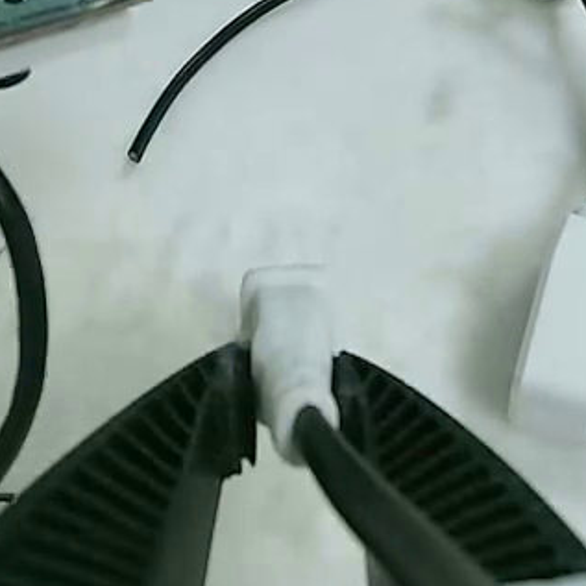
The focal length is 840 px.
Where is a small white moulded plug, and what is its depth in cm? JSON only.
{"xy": [285, 320], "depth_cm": 13.5}
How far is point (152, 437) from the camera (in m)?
0.108
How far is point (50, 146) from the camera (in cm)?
28.3
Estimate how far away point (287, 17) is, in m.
0.295
